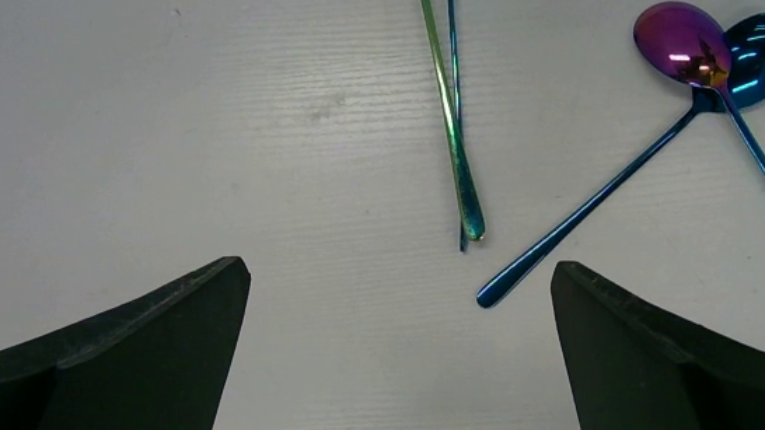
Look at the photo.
[request] If someone blew on the purple spoon located at (684, 44) from the side facing away from the middle of the photo, which way would it drift in the image, left or right?
[reply] left
[request] If the image were rotated 180 degrees, which side of the blue spoon located at (764, 44) would the rainbow fork located at (439, 46) be on, right or left?
[reply] right
[request] After a left-right mirror of this image, would the purple spoon located at (684, 44) sit in the left or right half?
[reply] left
[request] To list the rainbow fork located at (439, 46) ahead of the blue spoon located at (764, 44) when naming things across the image from one edge to the other, which edge, right or left, do you begin at?
[reply] left
